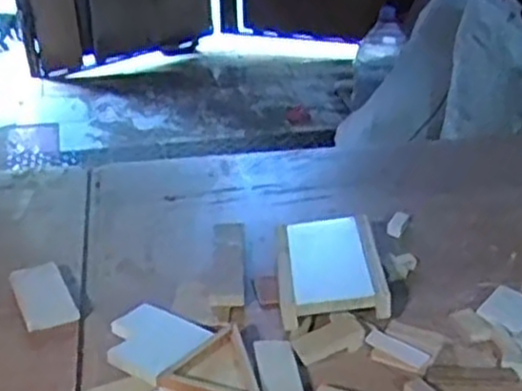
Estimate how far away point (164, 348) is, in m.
0.883
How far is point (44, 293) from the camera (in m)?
0.961
